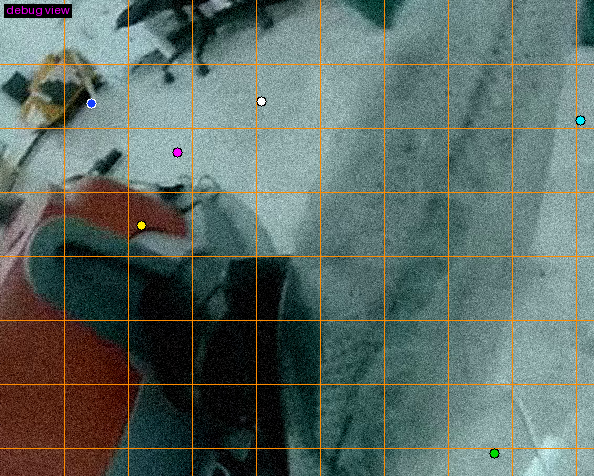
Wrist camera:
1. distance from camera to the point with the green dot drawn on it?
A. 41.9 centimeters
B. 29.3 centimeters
B.
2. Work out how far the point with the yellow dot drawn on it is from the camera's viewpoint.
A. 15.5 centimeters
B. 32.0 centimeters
A.
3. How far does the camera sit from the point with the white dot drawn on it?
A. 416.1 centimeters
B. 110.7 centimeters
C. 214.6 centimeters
B.
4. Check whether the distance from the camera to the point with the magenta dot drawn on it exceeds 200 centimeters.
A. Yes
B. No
B.
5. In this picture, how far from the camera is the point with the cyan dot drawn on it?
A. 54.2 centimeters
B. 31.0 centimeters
A.
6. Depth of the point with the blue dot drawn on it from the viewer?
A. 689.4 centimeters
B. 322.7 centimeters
B.
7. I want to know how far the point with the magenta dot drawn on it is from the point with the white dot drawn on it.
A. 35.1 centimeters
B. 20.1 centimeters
A.
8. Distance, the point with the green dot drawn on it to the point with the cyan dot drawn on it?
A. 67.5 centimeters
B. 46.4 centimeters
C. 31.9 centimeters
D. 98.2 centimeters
A.
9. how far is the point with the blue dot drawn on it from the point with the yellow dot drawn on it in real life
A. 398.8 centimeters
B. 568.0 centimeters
A.
